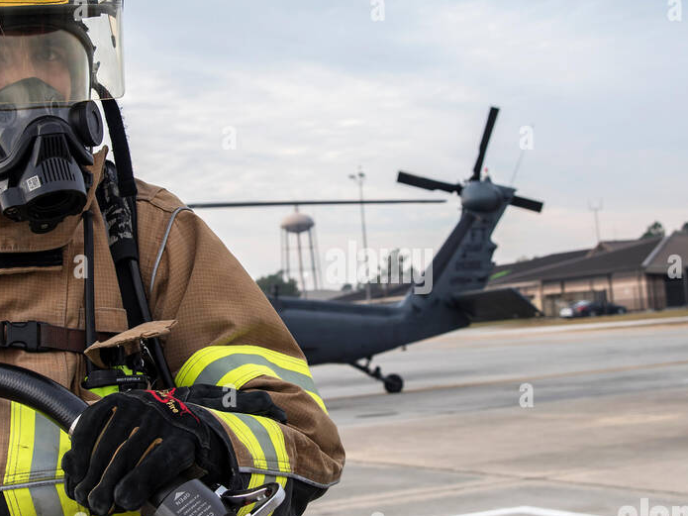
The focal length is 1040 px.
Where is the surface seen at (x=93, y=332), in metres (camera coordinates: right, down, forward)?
(-0.41, 0.12, 1.72)

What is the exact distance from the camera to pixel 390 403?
666 inches

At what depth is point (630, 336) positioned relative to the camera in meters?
34.0

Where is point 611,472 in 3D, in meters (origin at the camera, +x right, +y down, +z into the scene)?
(2.19, 1.76, 8.41)

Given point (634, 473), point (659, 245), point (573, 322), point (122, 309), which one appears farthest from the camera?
point (659, 245)

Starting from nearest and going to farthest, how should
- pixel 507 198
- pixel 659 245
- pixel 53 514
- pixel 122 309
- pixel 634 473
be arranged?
pixel 53 514 → pixel 122 309 → pixel 634 473 → pixel 507 198 → pixel 659 245

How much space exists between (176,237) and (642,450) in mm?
8390

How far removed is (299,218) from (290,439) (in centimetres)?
6435

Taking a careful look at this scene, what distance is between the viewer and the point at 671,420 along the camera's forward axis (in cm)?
1146

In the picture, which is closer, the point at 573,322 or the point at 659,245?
the point at 573,322

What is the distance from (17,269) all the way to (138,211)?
25 centimetres

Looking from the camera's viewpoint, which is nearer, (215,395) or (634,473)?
(215,395)

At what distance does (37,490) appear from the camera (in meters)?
1.43

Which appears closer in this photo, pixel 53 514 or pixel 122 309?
pixel 53 514

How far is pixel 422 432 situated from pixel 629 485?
4.81 meters

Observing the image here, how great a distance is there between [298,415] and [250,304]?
9.6 inches

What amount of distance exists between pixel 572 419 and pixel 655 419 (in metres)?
1.02

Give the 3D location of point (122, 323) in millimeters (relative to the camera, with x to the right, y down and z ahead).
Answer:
(-373, 111, 1768)

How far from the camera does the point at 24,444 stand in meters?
1.44

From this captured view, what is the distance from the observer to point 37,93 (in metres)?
1.84

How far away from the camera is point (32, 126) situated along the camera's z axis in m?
1.74

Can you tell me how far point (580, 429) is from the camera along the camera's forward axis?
11.3 meters

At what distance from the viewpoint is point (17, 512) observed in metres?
1.42
